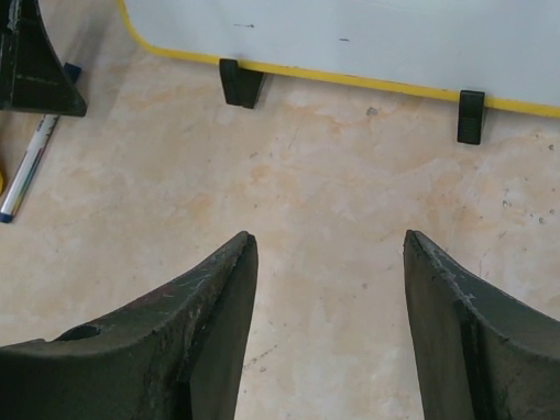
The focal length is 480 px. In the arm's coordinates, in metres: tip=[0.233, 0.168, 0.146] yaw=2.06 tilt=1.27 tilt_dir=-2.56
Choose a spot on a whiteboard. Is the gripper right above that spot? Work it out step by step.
Whiteboard: pixel (539, 7)
Where the gripper would land: (405, 296)
Gap right in the picture ≈ 0.083 m
Gap up in the picture ≈ 0.117 m
Picture right, in the arm's axes = (cos(yaw), sin(yaw)) = (cos(2.06), sin(2.06)) = (-0.470, 0.883)
Picture up, in the arm's axes = (-sin(yaw), cos(yaw)) = (-0.883, -0.470)
Move = gap right × picture right + gap up × picture up = 0.083 × (-0.470, 0.883) + 0.117 × (-0.883, -0.470) = (-0.142, 0.018) m
Target = tip + move = (0.233, 0.168) + (-0.142, 0.018) = (0.091, 0.186) m
Distance to move = √((-0.142)² + 0.018²) = 0.143 m
Lined up (within 0.02 m)? 0.143 ≥ 0.02, so no
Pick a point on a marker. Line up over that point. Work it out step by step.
Marker: pixel (18, 190)
Where the gripper would land: (405, 296)
Gap right in the picture ≈ -0.304 m
Gap up in the picture ≈ 0.091 m
Picture right, in the arm's axes = (cos(yaw), sin(yaw)) = (cos(2.06), sin(2.06)) = (-0.470, 0.883)
Picture up, in the arm's axes = (-sin(yaw), cos(yaw)) = (-0.883, -0.470)
Move = gap right × picture right + gap up × picture up = -0.304 × (-0.470, 0.883) + 0.091 × (-0.883, -0.470) = (0.063, -0.311) m
Target = tip + move = (0.233, 0.168) + (0.063, -0.311) = (0.296, -0.143) m
Distance to move = √(0.063² + (-0.311)²) = 0.317 m
Lined up before moving (within 0.02 m)? 0.317 ≥ 0.02, so no
